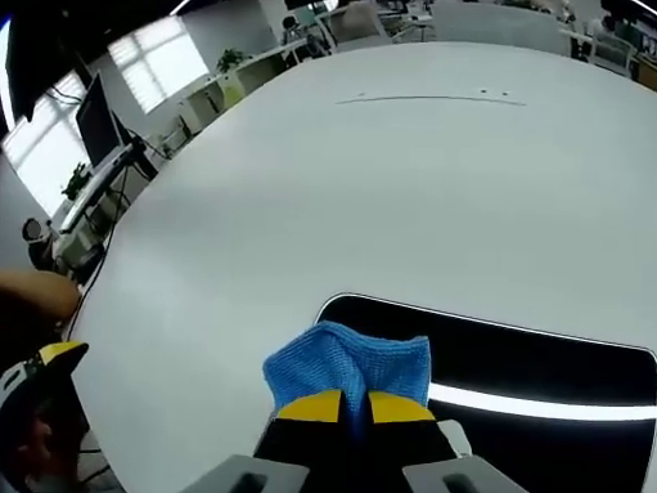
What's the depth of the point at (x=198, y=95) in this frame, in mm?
About 3443 mm.
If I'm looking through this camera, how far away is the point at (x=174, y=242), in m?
About 0.303 m.
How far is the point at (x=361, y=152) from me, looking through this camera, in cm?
About 28.3 cm.
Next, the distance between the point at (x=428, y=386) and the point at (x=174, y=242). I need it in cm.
About 31.9 cm.
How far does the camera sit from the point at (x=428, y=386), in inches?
About 4.2 in.
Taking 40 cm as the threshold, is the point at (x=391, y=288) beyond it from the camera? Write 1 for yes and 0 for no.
0
